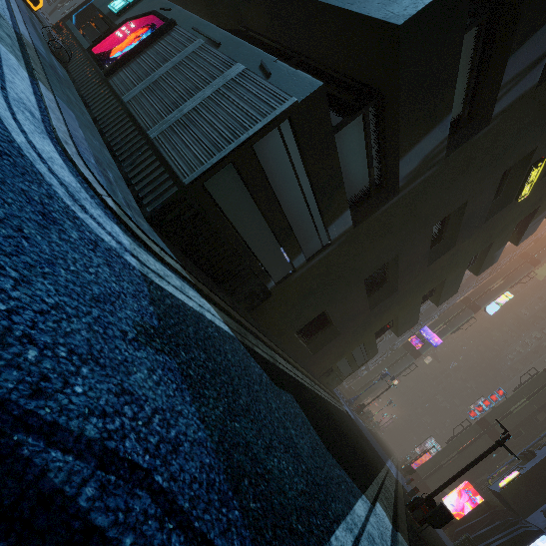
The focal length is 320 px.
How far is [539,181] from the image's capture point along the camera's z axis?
13576mm

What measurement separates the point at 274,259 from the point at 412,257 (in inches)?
261

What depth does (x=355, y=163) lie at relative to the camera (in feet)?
24.6

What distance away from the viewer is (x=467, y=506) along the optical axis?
23445mm

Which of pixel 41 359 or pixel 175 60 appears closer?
pixel 41 359

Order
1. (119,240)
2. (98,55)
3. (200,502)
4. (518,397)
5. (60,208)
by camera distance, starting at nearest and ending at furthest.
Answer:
(200,502)
(60,208)
(119,240)
(98,55)
(518,397)

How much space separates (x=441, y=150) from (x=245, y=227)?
5.53 metres

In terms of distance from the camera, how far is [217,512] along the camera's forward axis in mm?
1692

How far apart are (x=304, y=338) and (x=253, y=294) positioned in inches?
242

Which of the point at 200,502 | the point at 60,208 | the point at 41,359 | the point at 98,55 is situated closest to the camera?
the point at 41,359

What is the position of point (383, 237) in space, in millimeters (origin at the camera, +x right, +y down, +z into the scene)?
(3293, -1057, 9547)

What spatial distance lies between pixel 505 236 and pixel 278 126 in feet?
53.6

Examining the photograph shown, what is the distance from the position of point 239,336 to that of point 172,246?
191 centimetres

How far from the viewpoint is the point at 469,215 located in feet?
39.3

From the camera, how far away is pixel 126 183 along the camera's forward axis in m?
5.55

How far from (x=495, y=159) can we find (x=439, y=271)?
5766mm

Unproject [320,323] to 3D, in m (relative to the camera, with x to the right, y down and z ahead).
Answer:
(1.96, 2.10, 13.05)

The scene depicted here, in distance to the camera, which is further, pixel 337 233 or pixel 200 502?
pixel 337 233

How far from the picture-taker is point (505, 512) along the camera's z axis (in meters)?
19.4

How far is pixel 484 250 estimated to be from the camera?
56.1ft

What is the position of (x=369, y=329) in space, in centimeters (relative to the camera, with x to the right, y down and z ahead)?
(456, 269, 1501)

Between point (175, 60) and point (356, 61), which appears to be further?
point (175, 60)

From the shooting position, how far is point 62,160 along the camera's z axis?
140 inches
